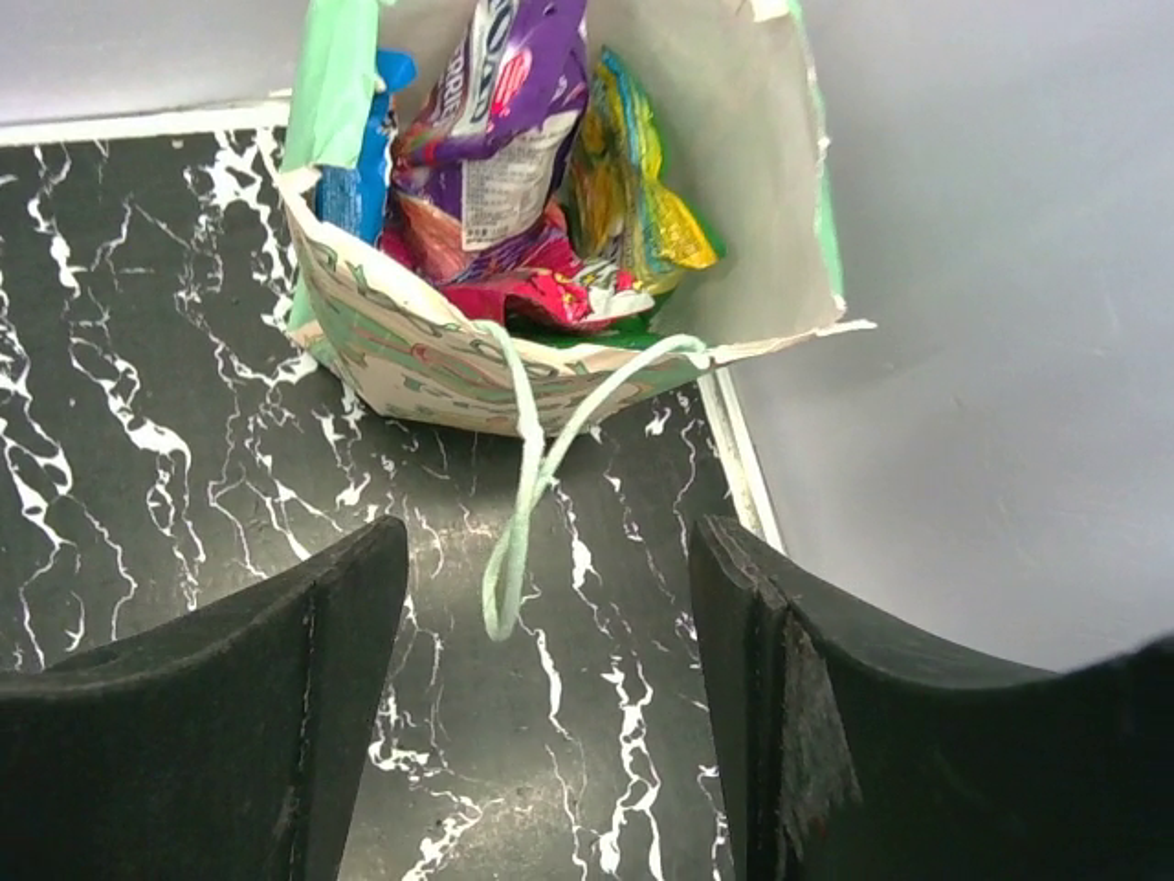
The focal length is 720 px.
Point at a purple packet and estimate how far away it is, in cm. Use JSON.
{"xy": [483, 151], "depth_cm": 27.1}
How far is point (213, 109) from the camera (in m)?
0.417
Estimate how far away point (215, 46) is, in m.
0.395
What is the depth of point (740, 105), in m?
0.276
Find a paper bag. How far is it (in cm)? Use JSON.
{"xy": [736, 100], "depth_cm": 27.6}
